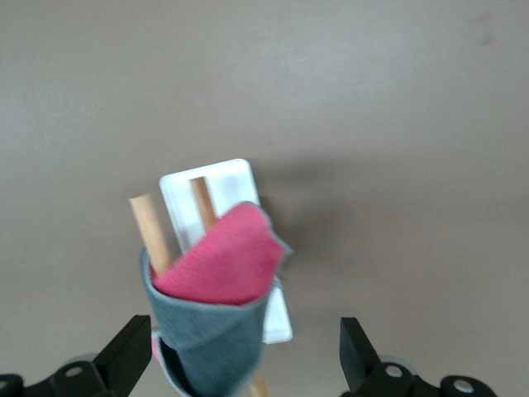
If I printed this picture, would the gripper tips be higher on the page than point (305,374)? Yes.
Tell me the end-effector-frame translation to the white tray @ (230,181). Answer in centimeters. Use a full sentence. It's 3.2 centimeters left, 6.8 centimeters up and 20.7 centimeters forward in the gripper's frame.
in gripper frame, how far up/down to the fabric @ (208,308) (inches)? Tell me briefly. You'd move 1.2 inches down.
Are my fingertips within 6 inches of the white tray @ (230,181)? no
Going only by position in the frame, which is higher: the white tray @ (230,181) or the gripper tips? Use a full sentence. In the frame, the white tray @ (230,181) appears higher than the gripper tips.
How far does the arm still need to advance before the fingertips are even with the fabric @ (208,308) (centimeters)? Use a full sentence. The fingertips would draw even with the fabric @ (208,308) after a forward move of 9.1 centimeters.
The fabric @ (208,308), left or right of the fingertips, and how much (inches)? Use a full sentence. The side offset from the fingertips to the fabric @ (208,308) works out to 1.5 inches left.
